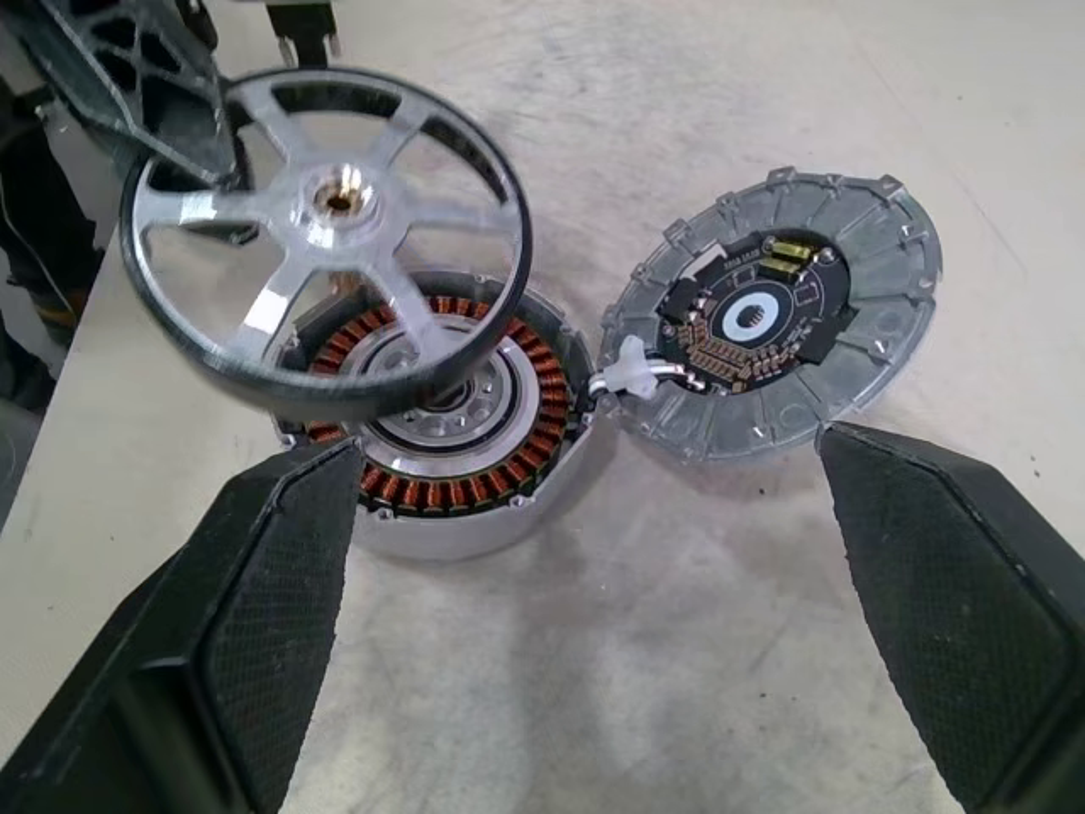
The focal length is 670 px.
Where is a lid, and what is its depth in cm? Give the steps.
Position in the image: (782, 304)
Opposite edges: (620, 399), (933, 225)
Size in the image = sqrt((933 - 620)^2 + (399 - 225)^2) = 358 px
True size: about 8.6 cm
Depth = focal length * true size / size in the image = 670 * 8.6 / 358 = 16.1 cm
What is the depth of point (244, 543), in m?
0.067
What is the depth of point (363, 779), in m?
0.151
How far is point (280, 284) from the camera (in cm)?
13.0
